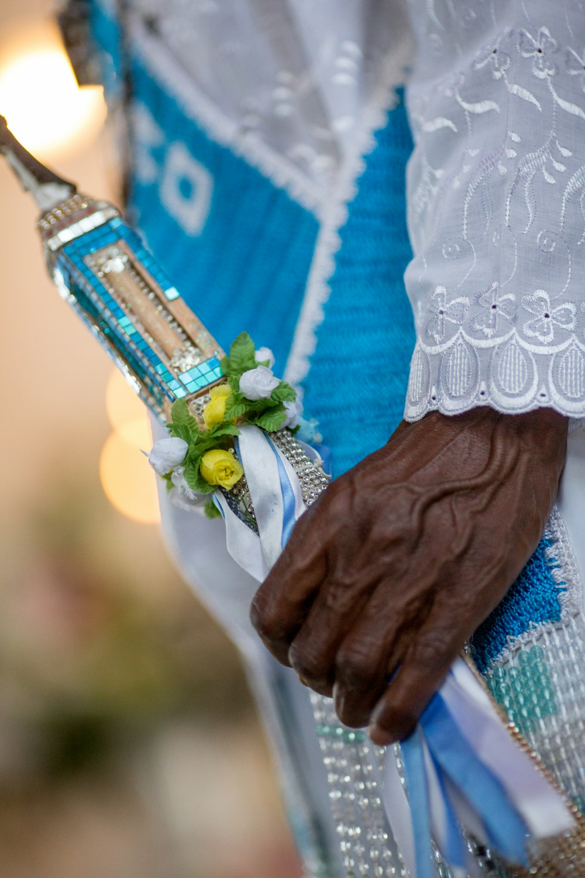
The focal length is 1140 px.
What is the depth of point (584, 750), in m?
0.384
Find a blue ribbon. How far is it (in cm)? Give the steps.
Position in the image: (474, 781)
Endpoints: (427, 707), (527, 864)
Apparent span = sqrt((527 - 427)**2 + (864 - 707)**2) = 186 px
Physical span ~ 5.7 cm
Distance = focal length * physical span / apparent span = 1140 * 5.7 / 186 = 34.9 cm
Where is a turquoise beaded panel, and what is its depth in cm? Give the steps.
Position in the image: (121, 321)
Endpoints: (77, 238), (182, 396)
Apparent span = sqrt((182 - 77)**2 + (396 - 238)**2) = 190 px
Physical span ~ 7.5 cm
Distance = focal length * physical span / apparent span = 1140 * 7.5 / 190 = 45.0 cm
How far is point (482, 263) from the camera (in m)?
0.394
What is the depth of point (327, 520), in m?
0.369
